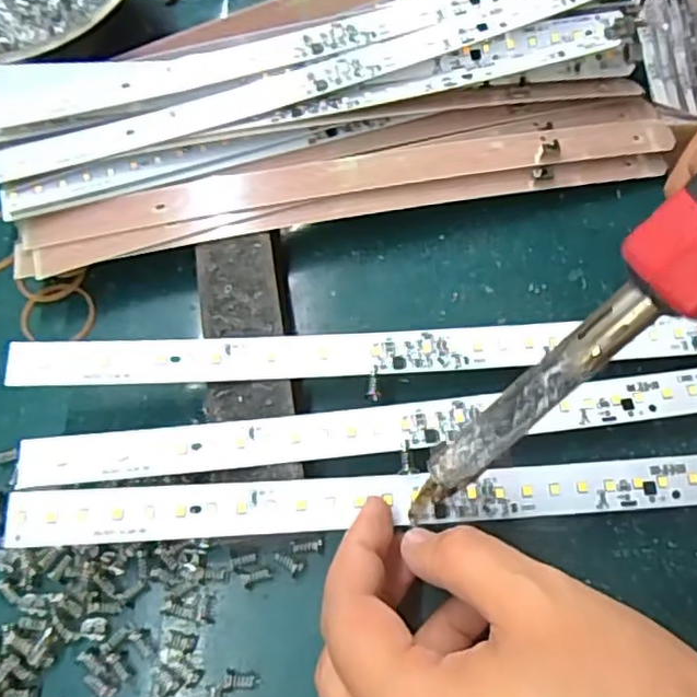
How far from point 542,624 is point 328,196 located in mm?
188

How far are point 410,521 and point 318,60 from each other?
201 mm

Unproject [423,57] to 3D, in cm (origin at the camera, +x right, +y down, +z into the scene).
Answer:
(3.3, -12.8, 30.2)

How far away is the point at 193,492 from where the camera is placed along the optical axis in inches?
9.46

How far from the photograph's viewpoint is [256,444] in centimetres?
25.2

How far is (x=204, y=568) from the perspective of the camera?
0.254 metres

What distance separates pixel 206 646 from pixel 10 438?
11.4 cm

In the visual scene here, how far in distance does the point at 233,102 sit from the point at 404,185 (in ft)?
0.273

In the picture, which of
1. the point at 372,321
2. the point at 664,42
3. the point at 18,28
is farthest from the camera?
the point at 664,42

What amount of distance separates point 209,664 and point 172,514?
0.054 m

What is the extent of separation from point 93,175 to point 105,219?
0.020 m

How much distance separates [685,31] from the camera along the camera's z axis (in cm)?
99.6

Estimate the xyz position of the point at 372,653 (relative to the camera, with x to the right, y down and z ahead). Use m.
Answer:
(0.006, 0.079, 0.181)

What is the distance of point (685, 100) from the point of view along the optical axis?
0.979 metres

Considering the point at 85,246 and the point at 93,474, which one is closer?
the point at 93,474

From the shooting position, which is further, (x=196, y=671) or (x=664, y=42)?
(x=664, y=42)

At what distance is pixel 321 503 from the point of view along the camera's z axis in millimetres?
243

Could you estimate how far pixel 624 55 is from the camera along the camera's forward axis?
307mm

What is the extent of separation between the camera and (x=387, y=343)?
270 mm

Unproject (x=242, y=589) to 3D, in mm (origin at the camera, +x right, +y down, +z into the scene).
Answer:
(-38, 86, 251)

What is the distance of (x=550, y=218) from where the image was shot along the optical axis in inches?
12.00

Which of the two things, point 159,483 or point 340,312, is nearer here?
point 159,483

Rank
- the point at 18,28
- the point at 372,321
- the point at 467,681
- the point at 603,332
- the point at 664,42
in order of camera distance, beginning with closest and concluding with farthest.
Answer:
the point at 467,681, the point at 603,332, the point at 372,321, the point at 18,28, the point at 664,42
